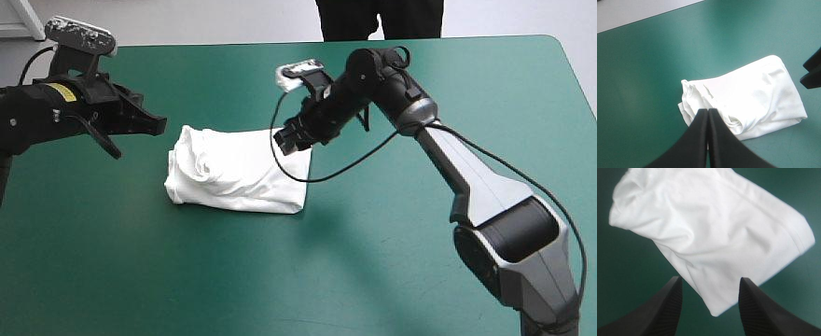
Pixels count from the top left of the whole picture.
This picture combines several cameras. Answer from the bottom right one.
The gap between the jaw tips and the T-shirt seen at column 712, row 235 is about 14.1 cm.
